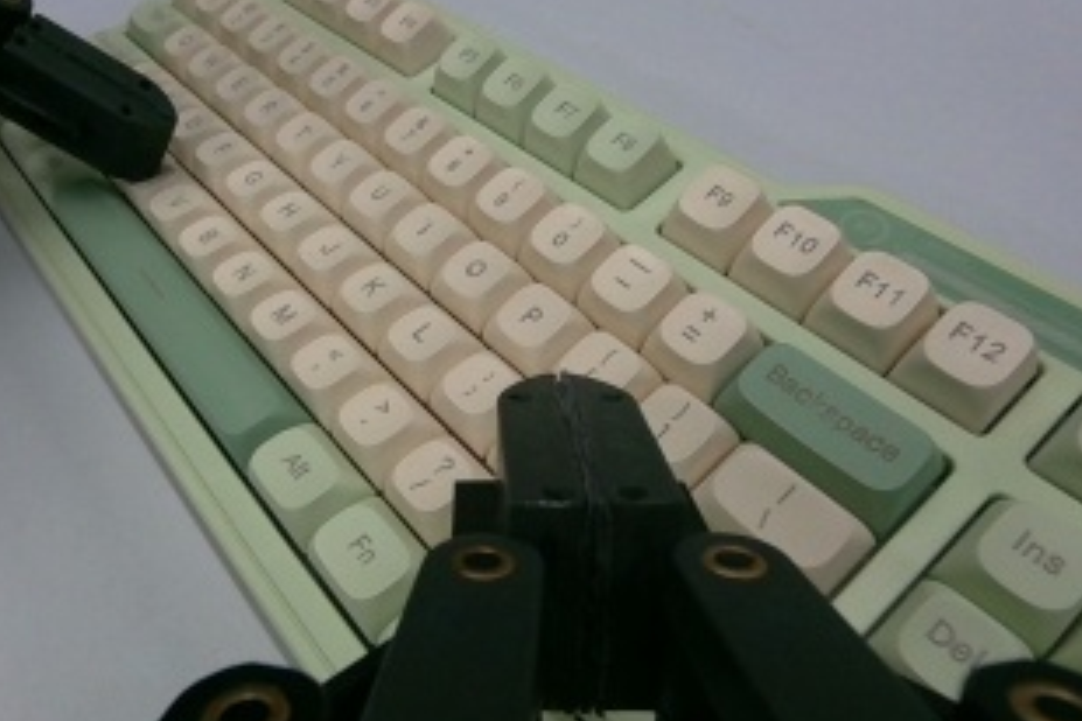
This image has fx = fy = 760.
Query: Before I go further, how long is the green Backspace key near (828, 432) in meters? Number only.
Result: 0.035
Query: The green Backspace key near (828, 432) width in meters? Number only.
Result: 0.017
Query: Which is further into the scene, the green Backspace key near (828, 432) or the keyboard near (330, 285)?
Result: keyboard
